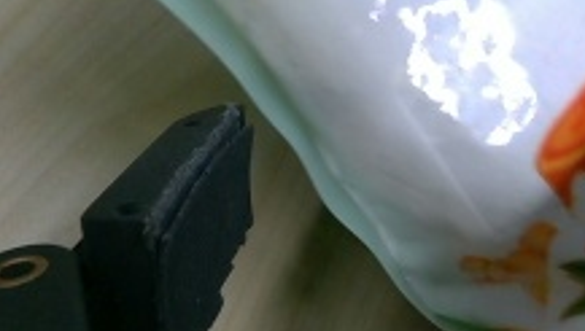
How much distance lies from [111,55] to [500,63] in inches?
4.22

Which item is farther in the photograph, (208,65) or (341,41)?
(208,65)

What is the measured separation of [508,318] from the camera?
0.091 m

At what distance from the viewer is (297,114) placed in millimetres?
94

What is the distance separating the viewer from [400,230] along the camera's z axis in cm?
9.6

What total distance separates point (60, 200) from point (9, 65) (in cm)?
4.0

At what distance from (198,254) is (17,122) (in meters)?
0.093

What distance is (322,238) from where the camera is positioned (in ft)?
0.491

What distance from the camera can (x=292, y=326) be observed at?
0.140 m

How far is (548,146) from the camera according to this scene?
9.3cm

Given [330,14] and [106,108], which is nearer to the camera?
[330,14]

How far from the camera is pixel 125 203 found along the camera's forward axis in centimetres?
7.2

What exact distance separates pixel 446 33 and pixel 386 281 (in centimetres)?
7.2

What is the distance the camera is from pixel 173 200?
74 mm

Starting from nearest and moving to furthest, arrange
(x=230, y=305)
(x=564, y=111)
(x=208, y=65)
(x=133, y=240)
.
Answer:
(x=133, y=240), (x=564, y=111), (x=230, y=305), (x=208, y=65)

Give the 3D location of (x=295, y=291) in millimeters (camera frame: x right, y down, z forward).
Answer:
(1, 30, 143)

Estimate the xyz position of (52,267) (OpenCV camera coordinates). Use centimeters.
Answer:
(-2.5, 1.0, 6.8)

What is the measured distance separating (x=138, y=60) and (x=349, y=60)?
0.085 m

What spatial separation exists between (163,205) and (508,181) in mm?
49

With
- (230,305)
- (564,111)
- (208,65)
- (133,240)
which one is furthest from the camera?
(208,65)

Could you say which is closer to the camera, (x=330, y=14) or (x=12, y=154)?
(x=330, y=14)

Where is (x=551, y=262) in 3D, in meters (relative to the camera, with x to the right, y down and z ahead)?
(0.042, 0.016, 0.092)

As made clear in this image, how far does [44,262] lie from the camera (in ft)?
0.225
